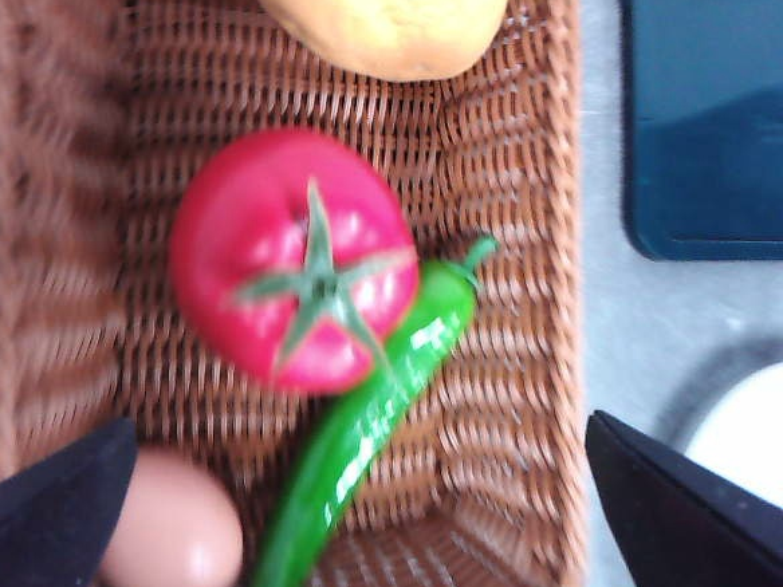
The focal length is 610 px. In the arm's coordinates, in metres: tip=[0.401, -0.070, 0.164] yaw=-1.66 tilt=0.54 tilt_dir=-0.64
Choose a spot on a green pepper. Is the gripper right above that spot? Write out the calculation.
Green pepper: at (358, 424)
Going straight down, the gripper lands at: (273, 389)
Gap right in the image ≈ 0.028 m
Gap up in the image ≈ -0.012 m
Image right, in the arm's axes = (cos(yaw), sin(yaw)) = (cos(-1.66), sin(-1.66)) = (-0.089, -0.996)
Image up, in the arm's axes = (-sin(yaw), cos(yaw)) = (0.996, -0.089)
Move = gap right · image right + gap up · image up = 0.028 · (-0.089, -0.996) + (-0.012) · (0.996, -0.089) = (-0.014, -0.027) m
New position = tip + move = (0.401, -0.070) + (-0.014, -0.027) = (0.387, -0.097) m
Length of the move = √((-0.014)² + (-0.027)²) = 0.030 m
Lined up (within 0.02 m)? 0.030 ≥ 0.02, so no
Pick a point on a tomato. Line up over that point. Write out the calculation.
Tomato: at (295, 274)
Going straight down, the gripper lands at: (273, 389)
Gap right in the image ≈ -0.005 m (measured in the arm's xy plane; from this camera angle, the point appears right of the landing spot)
Gap up in the image ≈ 0.038 m
Image right, in the arm's axes = (cos(yaw), sin(yaw)) = (cos(-1.66), sin(-1.66)) = (-0.089, -0.996)
Image up, in the arm's axes = (-sin(yaw), cos(yaw)) = (0.996, -0.089)
Move = gap right · image right + gap up · image up = -0.005 · (-0.089, -0.996) + 0.038 · (0.996, -0.089) = (0.038, 0.002) m
New position = tip + move = (0.401, -0.070) + (0.038, 0.002) = (0.439, -0.068) m
Length of the move = √(0.038² + 0.002²) = 0.038 m
Lined up before moving (within 0.02 m)? 0.038 ≥ 0.02, so no
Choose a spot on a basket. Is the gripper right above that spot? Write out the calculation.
Basket: at (110, 73)
Going straight down, the gripper lands at: (273, 389)
Gap right in the image ≈ -0.061 m
Gap up in the image ≈ 0.116 m
Image right, in the arm's axes = (cos(yaw), sin(yaw)) = (cos(-1.66), sin(-1.66)) = (-0.089, -0.996)
Image up, in the arm's axes = (-sin(yaw), cos(yaw)) = (0.996, -0.089)
Move = gap right · image right + gap up · image up = -0.061 · (-0.089, -0.996) + 0.116 · (0.996, -0.089) = (0.121, 0.050) m
New position = tip + move = (0.401, -0.070) + (0.121, 0.050) = (0.522, -0.020) m
Length of the move = √(0.121² + 0.050²) = 0.131 m
Lined up (within 0.02 m)? 0.131 ≥ 0.02, so no
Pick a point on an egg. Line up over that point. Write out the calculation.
Egg: at (173, 552)
Going straight down, the gripper lands at: (273, 389)
Gap right in the image ≈ -0.036 m
Gap up in the image ≈ -0.049 m
Image right, in the arm's axes = (cos(yaw), sin(yaw)) = (cos(-1.66), sin(-1.66)) = (-0.089, -0.996)
Image up, in the arm's axes = (-sin(yaw), cos(yaw)) = (0.996, -0.089)
Move = gap right · image right + gap up · image up = -0.036 · (-0.089, -0.996) + (-0.049) · (0.996, -0.089) = (-0.046, 0.040) m
New position = tip + move = (0.401, -0.070) + (-0.046, 0.040) = (0.355, -0.030) m
Length of the move = √((-0.046)² + 0.040²) = 0.061 m
Lined up before moving (within 0.02 m)? 0.061 ≥ 0.02, so no
